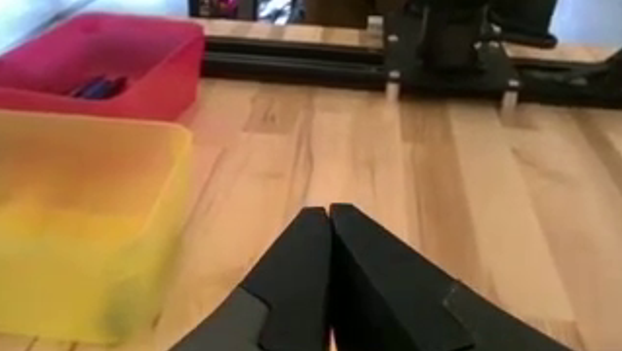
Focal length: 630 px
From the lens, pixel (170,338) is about 0.325 meters away.
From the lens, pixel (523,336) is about 0.065 meters away.
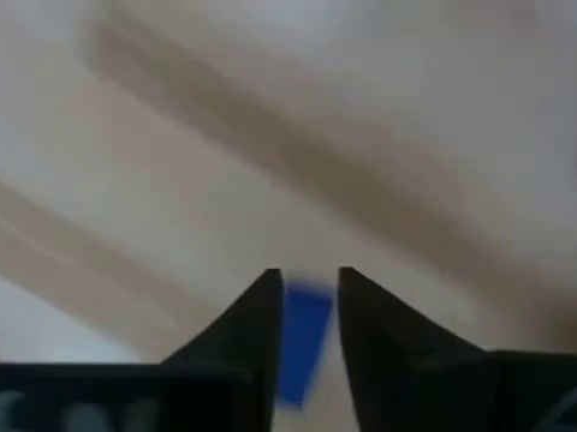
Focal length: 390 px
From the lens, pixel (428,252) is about 0.139 meters away.
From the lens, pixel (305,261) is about 0.142 meters away.
